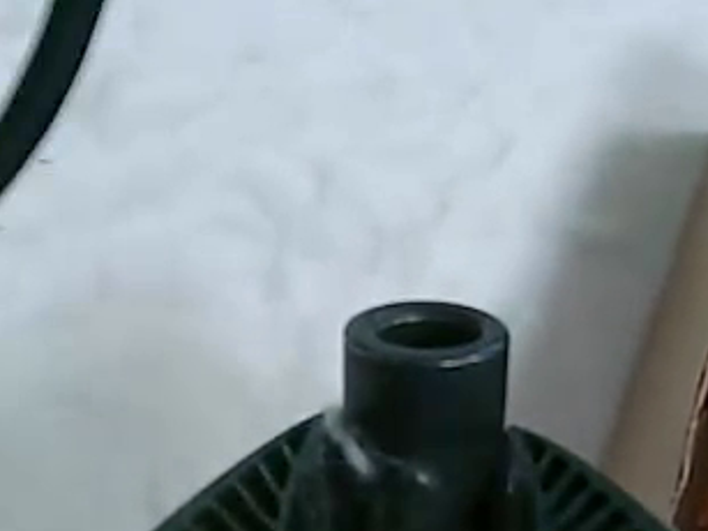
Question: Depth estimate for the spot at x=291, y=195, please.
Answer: ~0.224 m.

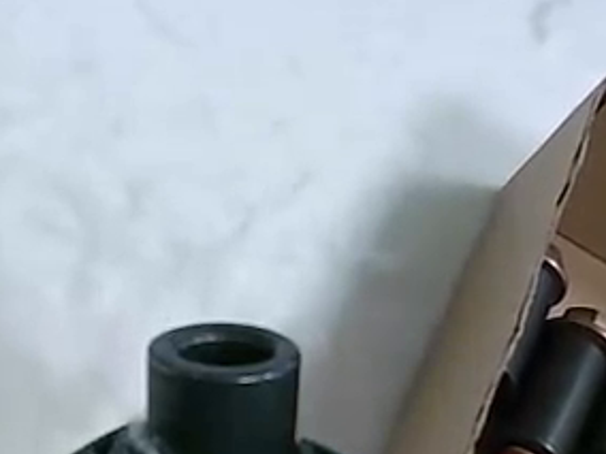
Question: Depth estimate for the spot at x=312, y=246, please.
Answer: ~0.230 m.

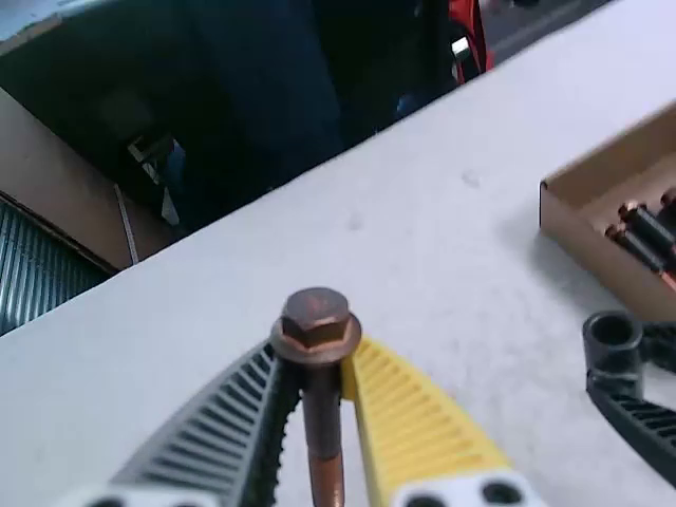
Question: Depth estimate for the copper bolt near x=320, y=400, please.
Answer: ~0.116 m.

